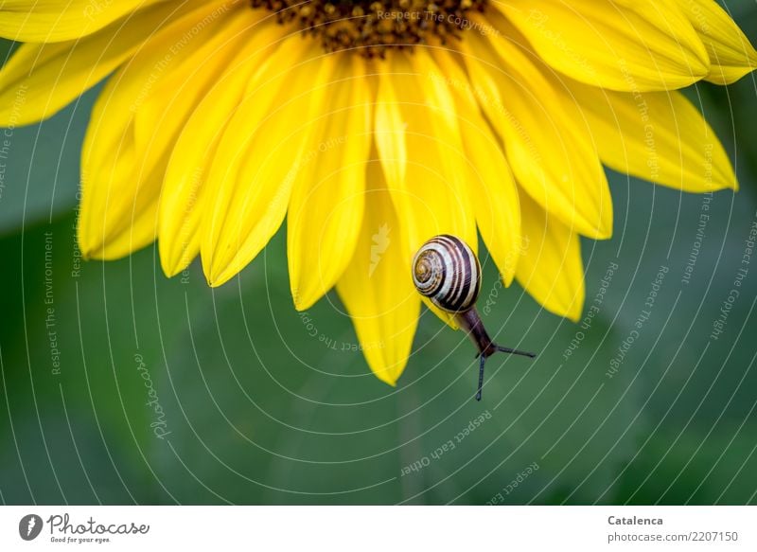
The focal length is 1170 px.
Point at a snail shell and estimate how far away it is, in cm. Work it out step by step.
Position in the image: (448, 274)
Opposite edges: (430, 240), (466, 311)
Apparent span = √((466 - 430)² + (311 - 240)²) = 80 px
Real span ≈ 1.7 cm
Depth = focal length × real span / apparent span = 1170 × 1.7 / 80 = 24.9 cm
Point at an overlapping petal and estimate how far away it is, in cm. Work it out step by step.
Position in the image: (426, 156)
Opposite edges: (411, 56), (450, 325)
Apparent span = √((450 - 411)² + (325 - 56)²) = 272 px
Real span ≈ 5.7 cm
Depth = focal length × real span / apparent span = 1170 × 5.7 / 272 = 24.5 cm
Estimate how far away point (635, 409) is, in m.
0.29
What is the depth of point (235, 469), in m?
0.28
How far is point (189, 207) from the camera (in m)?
0.25
